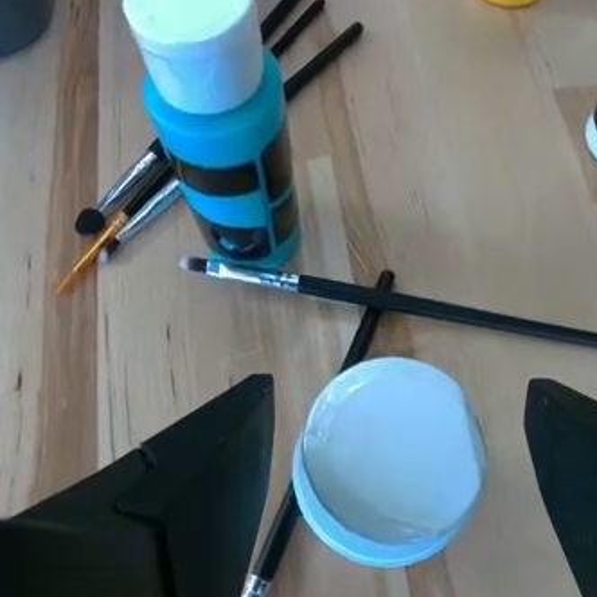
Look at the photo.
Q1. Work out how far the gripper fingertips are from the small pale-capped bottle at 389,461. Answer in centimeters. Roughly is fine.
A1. Roughly 3 cm

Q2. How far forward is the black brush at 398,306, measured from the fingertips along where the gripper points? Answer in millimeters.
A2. Roughly 82 mm

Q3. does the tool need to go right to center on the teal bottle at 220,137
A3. No

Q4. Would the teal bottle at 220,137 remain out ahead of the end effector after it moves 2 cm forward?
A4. Yes

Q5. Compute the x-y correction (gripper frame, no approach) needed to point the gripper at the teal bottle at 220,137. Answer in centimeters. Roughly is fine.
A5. 4 cm to the left, 5 cm up

